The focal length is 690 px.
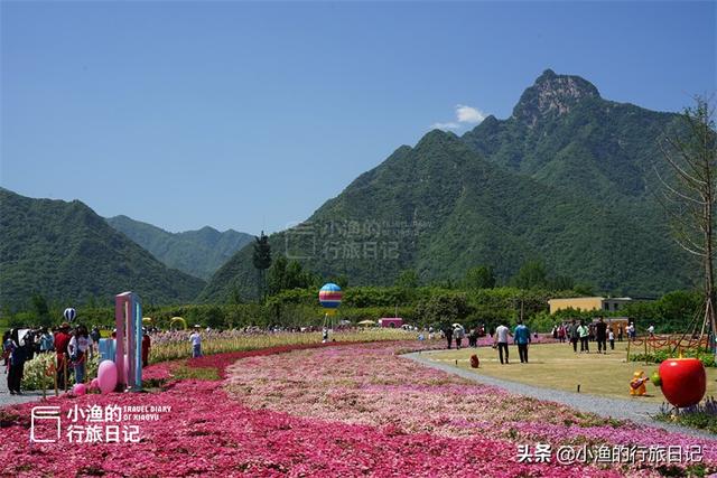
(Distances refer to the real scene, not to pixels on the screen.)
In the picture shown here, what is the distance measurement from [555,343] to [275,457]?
47.7m

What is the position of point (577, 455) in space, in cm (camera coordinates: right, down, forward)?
(326, 322, 1023)

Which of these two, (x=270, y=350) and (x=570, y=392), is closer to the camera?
(x=570, y=392)

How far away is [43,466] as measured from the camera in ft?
31.7

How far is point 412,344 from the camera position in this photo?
49.8m

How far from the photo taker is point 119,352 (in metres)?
18.4

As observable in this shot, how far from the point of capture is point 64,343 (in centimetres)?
2041

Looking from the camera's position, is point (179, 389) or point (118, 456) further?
point (179, 389)

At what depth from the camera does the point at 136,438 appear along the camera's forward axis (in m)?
11.6

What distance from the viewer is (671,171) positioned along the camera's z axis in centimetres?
3130

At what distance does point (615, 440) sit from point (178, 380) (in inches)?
592

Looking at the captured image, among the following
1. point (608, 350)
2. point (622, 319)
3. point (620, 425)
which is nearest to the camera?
point (620, 425)

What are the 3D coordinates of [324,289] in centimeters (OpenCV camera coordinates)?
(-328, 483, 6594)

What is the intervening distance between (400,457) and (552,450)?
242 centimetres

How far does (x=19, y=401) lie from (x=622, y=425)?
48.3 feet

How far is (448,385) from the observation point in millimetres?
20797

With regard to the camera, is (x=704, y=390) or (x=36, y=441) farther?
(x=704, y=390)

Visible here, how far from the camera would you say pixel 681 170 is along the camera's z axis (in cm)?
2888

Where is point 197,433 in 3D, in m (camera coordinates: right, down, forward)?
(-2.81, 3.41, 12.03)

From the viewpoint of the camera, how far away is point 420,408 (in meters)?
15.6

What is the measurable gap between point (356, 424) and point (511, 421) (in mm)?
2984

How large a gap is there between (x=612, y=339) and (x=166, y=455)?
35.7 meters

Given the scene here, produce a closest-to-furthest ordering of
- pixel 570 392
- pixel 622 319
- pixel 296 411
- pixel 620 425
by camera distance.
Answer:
1. pixel 620 425
2. pixel 296 411
3. pixel 570 392
4. pixel 622 319
